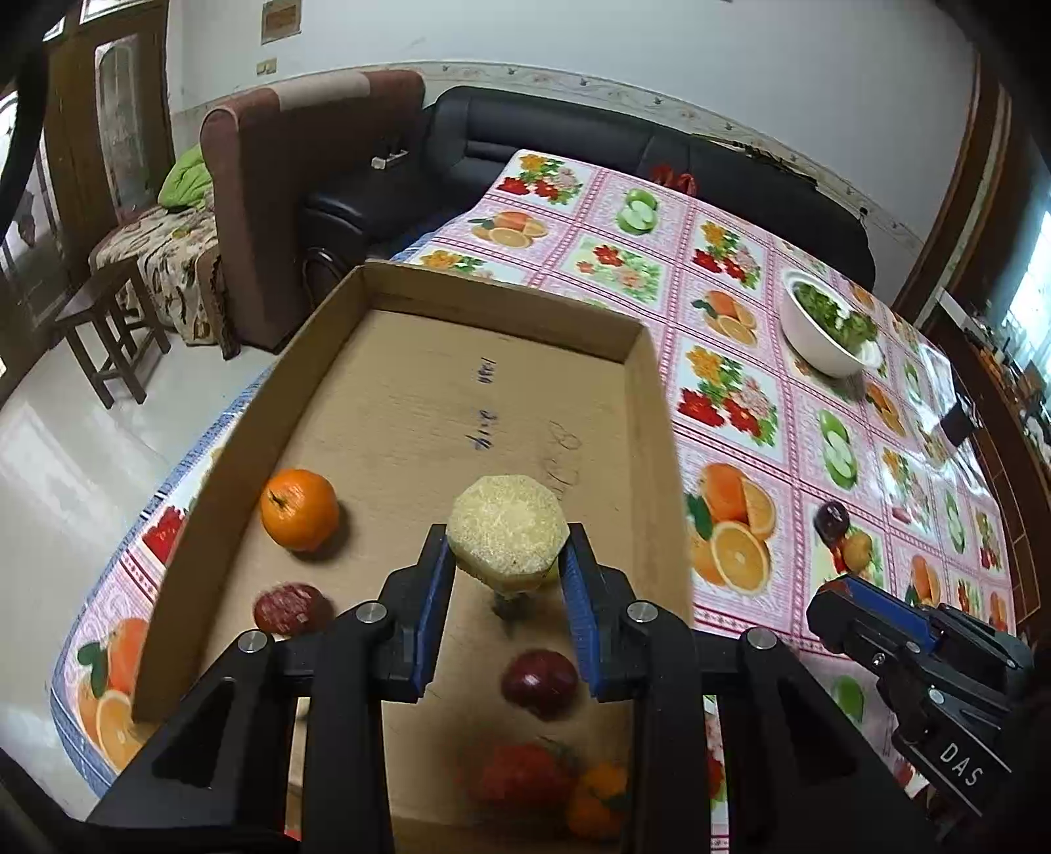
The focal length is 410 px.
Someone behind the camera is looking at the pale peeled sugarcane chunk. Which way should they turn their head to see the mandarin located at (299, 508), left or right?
left

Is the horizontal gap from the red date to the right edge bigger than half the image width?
yes

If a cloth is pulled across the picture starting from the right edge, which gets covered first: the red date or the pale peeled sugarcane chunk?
the pale peeled sugarcane chunk

